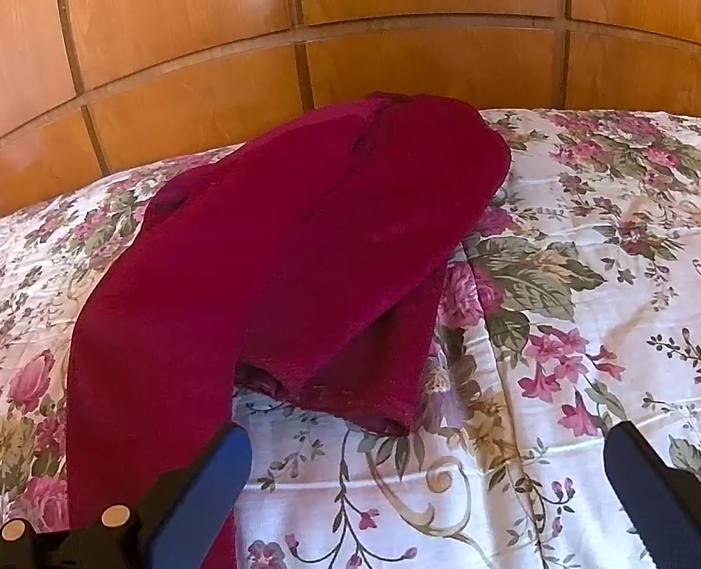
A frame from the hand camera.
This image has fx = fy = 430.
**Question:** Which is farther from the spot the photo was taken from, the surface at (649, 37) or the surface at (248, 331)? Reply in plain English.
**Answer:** Of the pair the surface at (649, 37) and the surface at (248, 331), the one farther out is the surface at (649, 37).

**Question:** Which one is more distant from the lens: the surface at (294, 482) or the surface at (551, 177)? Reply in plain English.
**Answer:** Checking the surface at (294, 482) against the surface at (551, 177), the farther from the camera turns out to be the surface at (551, 177).

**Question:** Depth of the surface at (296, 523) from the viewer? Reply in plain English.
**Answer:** Seen from the camera, the surface at (296, 523) lies at a depth of 0.171 m.

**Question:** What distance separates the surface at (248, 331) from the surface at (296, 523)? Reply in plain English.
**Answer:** Taking depth into account, the surface at (248, 331) and the surface at (296, 523) are 0.091 m apart.

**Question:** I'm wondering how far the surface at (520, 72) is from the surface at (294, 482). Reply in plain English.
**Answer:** The direct distance between the surface at (294, 482) and the surface at (520, 72) works out to 0.645 m.

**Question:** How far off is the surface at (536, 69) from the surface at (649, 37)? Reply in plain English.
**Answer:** The 3D distance between the surface at (649, 37) and the surface at (536, 69) comes to 0.223 m.

